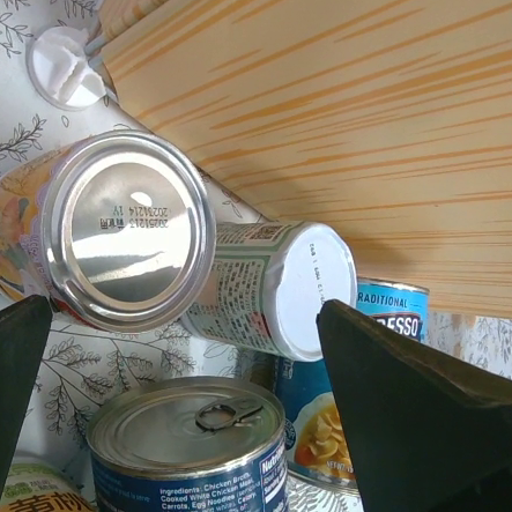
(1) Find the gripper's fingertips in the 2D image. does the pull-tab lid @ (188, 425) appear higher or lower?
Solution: lower
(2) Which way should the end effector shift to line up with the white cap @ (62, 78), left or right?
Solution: left
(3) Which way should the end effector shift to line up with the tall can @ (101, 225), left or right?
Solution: left
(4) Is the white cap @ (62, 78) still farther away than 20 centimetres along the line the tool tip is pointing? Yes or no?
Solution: no
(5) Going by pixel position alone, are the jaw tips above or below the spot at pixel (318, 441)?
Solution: above
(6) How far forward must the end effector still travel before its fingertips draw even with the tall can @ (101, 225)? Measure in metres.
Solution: around 0.010 metres
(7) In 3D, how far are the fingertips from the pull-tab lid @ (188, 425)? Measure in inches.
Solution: around 3.0 inches
